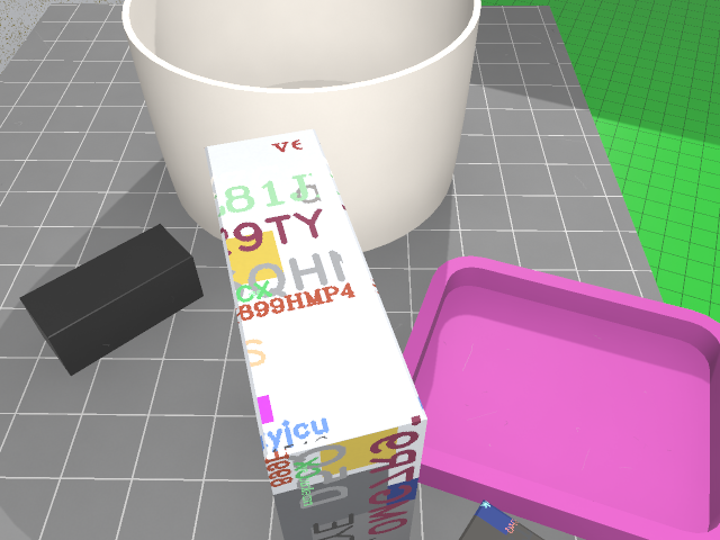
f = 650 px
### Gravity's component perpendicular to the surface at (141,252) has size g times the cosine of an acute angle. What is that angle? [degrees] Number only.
0

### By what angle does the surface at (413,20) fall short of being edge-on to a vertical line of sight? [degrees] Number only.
1

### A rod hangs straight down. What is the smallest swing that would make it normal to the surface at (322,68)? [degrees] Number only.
86

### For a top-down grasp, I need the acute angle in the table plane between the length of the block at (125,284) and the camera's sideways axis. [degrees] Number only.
42

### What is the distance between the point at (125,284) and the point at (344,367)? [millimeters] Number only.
178

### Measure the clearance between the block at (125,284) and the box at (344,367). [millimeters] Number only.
59

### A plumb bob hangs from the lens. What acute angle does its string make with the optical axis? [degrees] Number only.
42

